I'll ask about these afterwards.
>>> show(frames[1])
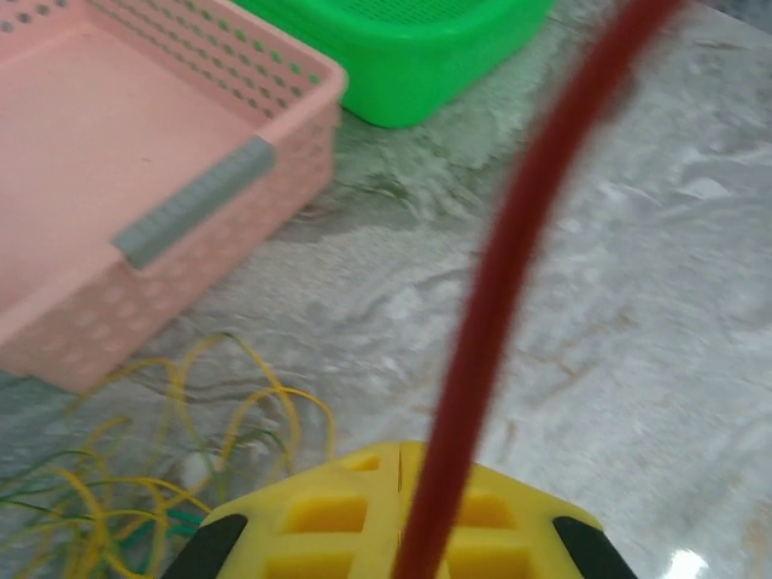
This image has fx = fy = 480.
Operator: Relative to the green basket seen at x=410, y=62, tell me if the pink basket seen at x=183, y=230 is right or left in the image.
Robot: left
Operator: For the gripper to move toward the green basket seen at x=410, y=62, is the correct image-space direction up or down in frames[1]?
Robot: up
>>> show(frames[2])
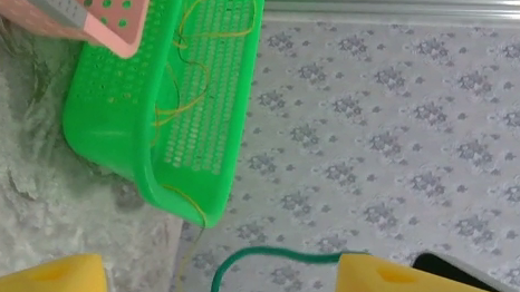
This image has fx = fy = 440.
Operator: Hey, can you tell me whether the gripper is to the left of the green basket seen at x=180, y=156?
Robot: no
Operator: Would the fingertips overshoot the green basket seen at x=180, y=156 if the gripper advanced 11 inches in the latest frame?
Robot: no
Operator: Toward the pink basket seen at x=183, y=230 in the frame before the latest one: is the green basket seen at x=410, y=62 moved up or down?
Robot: down
